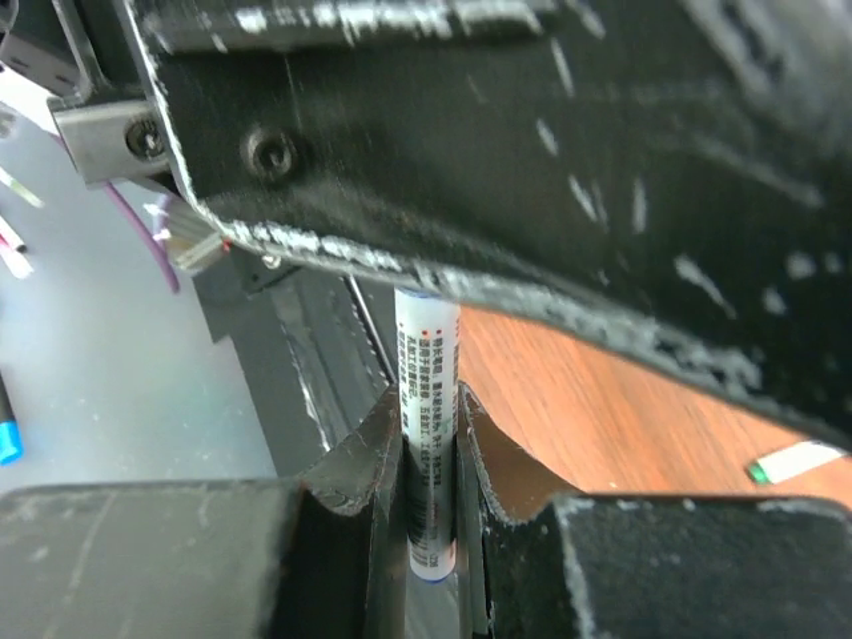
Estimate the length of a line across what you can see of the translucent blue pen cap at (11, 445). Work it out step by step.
True span ≈ 3.8 cm
Edge pixels: (11, 421), (11, 462)
Apparent span = 462 - 421 = 41 px
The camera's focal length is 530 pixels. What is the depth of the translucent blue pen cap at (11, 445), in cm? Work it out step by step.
Depth = focal length * true span / apparent span = 530 * 3.8 / 41 = 49.1 cm
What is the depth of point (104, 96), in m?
0.072
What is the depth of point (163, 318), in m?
0.456
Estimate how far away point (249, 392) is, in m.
0.413
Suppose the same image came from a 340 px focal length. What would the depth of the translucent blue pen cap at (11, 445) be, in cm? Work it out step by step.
Depth = focal length * true span / apparent span = 340 * 3.8 / 41 = 31.5 cm
